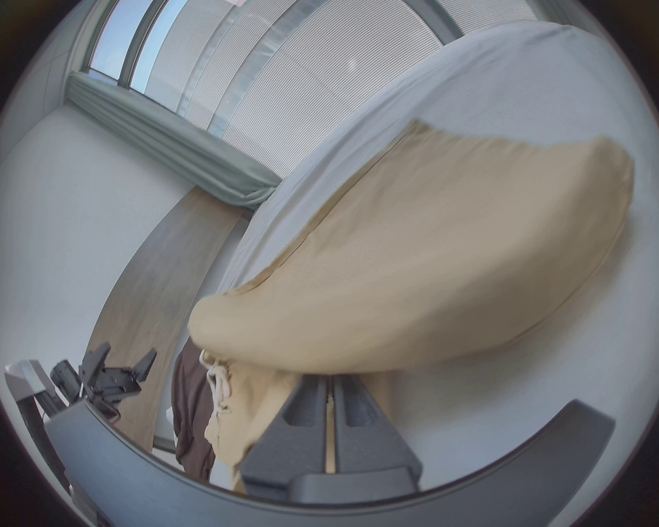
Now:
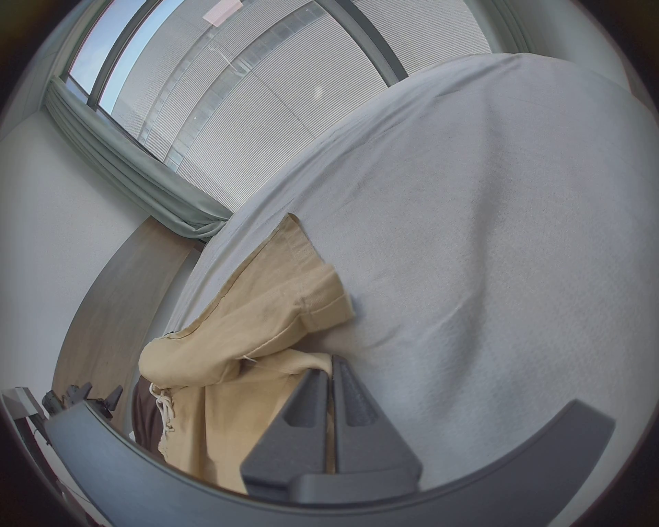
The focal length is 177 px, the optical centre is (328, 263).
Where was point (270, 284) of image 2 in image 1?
[429, 177]
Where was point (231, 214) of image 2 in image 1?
[281, 179]
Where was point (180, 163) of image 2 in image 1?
[225, 130]
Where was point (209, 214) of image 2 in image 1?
[258, 180]
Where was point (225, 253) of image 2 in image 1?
[294, 199]
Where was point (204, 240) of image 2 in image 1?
[252, 208]
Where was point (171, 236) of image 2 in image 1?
[218, 204]
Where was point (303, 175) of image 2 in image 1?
[389, 109]
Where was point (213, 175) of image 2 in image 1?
[260, 140]
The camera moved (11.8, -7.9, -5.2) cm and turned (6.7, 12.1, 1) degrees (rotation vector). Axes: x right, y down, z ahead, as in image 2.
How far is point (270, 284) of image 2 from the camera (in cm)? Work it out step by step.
Match in image 1: (429, 177)
Lens distortion: too large to triangulate
Estimated depth ≈ 19.7 cm
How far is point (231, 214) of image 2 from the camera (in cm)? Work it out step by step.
Match in image 1: (281, 179)
Lens distortion: too large to triangulate
Estimated depth ≈ 112.2 cm
